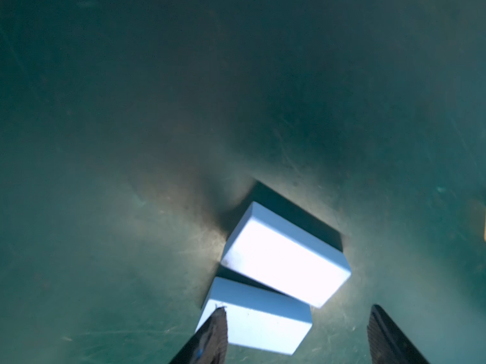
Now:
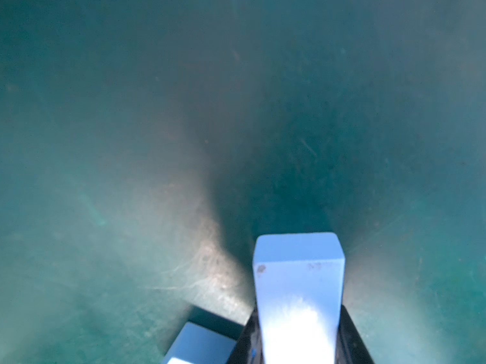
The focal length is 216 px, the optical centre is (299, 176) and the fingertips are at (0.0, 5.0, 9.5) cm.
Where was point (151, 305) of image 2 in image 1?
[186, 266]
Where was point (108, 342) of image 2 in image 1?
[156, 303]
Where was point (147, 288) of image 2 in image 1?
[181, 253]
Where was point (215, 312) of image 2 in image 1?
[233, 268]
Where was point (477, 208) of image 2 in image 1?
[421, 150]
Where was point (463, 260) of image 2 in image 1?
[421, 193]
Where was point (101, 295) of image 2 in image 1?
[147, 264]
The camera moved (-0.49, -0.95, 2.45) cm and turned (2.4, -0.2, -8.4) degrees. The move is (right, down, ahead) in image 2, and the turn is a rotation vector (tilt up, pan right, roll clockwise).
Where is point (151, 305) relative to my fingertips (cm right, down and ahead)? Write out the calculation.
Match in image 1: (186, 266)
Lens distortion: small
Corrected for the turn = (186, 266) rotated by (-2.4, 0.2, 8.4) degrees = (172, 259)
Parallax in y = 259 - 305 = -46 px
Pixels from centre = 259 - 176 = 83 px
Depth = (focal length × move down - pixels from centre × move ahead) / parallax = (216 × (-0.95) - 83 × 2.45) / (-46) = (-205.2 - 203.35) / (-46) = -408.55 / (-46) = 8.9 cm
Right of the camera ≈ -6.1 cm
Down from the camera ≈ 4.9 cm
From the fingertips = (right, down, depth) - fingertips = (-6.1, 4.9, 8.9) - (0.0, 5.0, 9.5) = (-6.1, -0.1, -0.6) cm
Between the fingers? no
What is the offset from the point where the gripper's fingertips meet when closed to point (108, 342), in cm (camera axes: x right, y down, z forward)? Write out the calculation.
Match in image 1: (156, 303)
Lens distortion: small
Corrected for the turn = (156, 303) rotated by (-2.4, 0.2, 8.4) degrees = (136, 292)
Parallax in y = 292 - 342 = -50 px
Pixels from centre = 292 - 176 = 116 px
Depth = (focal length × move down - pixels from centre × move ahead) / parallax = (216 × (-0.95) - 116 × 2.45) / (-50) = (-205.2 - 284.2) / (-50) = -489.4 / (-50) = 9.8 cm
Right of the camera ≈ -8.7 cm
Down from the camera ≈ 7.1 cm
From the fingertips = (right, down, depth) - fingertips = (-8.7, 7.1, 9.8) - (0.0, 5.0, 9.5) = (-8.7, 2.1, 0.3) cm
Between the fingers? no
